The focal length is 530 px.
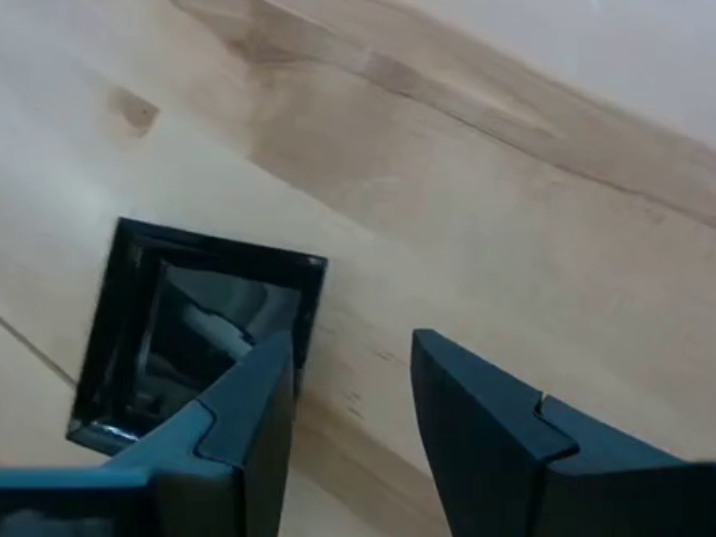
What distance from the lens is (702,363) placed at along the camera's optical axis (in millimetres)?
121

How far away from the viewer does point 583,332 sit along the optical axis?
127 mm

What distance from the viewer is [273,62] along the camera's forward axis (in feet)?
0.505

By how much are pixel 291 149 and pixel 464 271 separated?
0.059 metres

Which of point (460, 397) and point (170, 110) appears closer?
point (460, 397)

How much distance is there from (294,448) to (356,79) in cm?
10.1

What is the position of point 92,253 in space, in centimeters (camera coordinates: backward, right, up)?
(-16.0, -8.3, 0.5)

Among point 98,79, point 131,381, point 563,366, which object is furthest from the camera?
point 98,79

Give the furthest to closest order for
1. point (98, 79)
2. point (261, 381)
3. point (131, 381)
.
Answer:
1. point (98, 79)
2. point (131, 381)
3. point (261, 381)

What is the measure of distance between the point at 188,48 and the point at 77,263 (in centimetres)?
7.6

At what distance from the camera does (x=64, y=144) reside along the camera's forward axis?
0.168 metres

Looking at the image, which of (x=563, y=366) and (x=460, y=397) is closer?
(x=460, y=397)

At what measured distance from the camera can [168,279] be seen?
14.9 centimetres

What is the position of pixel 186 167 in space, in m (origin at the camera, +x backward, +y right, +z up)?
(-0.156, -0.052, 0.030)

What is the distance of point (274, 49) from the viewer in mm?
154

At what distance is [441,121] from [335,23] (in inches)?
1.71

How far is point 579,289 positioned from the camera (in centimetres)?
12.8

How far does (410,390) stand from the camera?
13.4 cm

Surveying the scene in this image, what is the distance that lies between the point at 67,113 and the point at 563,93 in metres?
0.152

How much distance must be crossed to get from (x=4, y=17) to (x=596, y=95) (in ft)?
0.650

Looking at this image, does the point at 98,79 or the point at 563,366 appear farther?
the point at 98,79

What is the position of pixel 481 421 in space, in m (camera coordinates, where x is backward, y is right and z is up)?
(-0.074, 0.017, -0.021)

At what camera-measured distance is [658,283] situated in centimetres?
12.5
